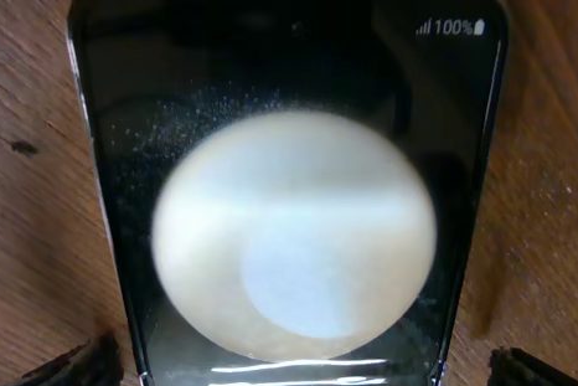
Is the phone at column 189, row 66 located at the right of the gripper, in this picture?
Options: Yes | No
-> No
